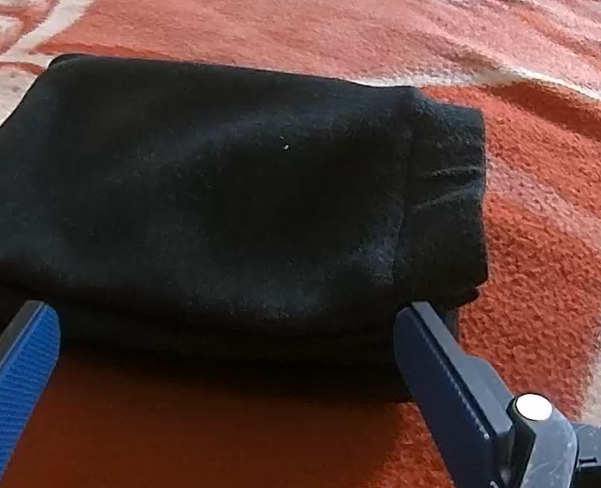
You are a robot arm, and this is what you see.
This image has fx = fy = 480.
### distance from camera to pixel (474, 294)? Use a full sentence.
From the lens, pixel (474, 294) is about 15.2cm away.

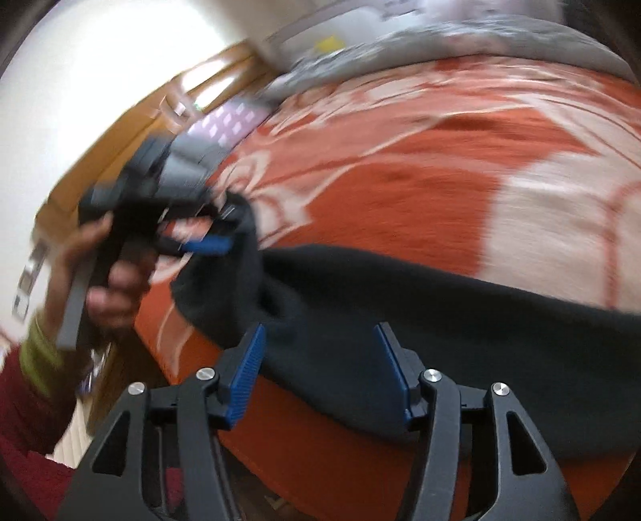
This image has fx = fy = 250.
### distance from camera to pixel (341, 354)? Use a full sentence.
From the lens, pixel (341, 354) is about 18.3cm away.

